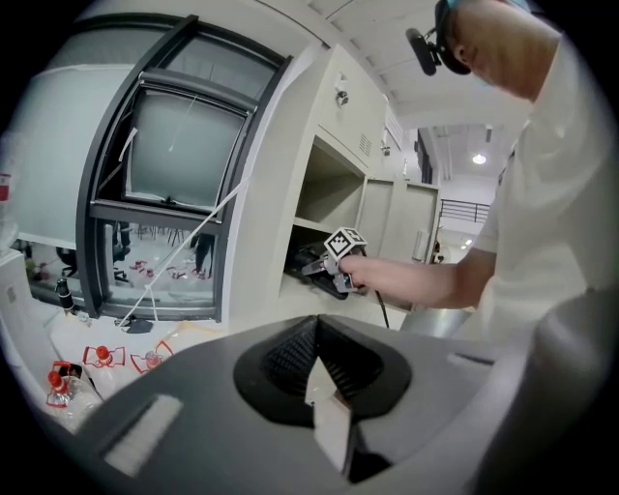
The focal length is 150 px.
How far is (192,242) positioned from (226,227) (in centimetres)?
31.2

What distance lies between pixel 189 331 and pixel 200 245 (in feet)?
1.849

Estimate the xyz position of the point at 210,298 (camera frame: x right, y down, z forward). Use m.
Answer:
(-0.765, 0.392, 0.935)

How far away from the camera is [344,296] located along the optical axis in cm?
38.6

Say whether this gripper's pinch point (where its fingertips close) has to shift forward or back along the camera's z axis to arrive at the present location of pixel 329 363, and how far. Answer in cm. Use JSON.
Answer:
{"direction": "back", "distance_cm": 1.9}

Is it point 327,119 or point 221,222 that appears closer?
point 327,119

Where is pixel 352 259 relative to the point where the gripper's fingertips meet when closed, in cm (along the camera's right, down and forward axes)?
(9.4, -2.0, 24.5)

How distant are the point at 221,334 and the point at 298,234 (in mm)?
803

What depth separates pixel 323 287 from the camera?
41.2cm

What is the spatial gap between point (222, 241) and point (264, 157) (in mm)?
568

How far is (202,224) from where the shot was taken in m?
0.512

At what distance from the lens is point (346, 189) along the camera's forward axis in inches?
21.46

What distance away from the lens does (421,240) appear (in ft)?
1.279

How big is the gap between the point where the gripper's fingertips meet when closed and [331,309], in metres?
0.414

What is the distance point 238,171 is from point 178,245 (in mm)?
625

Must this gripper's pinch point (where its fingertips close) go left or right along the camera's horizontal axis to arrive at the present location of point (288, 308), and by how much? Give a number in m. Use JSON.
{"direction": "left", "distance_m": 0.069}

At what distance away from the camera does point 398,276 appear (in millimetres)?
301

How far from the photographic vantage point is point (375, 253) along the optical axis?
452mm

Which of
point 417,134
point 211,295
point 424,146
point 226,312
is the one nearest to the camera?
point 226,312

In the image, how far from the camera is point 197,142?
27.03 inches

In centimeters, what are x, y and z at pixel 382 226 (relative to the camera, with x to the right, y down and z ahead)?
(23.0, -6.4, 44.5)

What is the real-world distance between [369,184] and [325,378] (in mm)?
924

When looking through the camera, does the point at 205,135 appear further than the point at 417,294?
Yes

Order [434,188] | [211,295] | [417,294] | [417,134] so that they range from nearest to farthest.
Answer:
[417,294] → [434,188] → [211,295] → [417,134]

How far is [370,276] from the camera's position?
33.6 centimetres

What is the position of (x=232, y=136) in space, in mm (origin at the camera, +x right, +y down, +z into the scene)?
(-548, -761, 794)
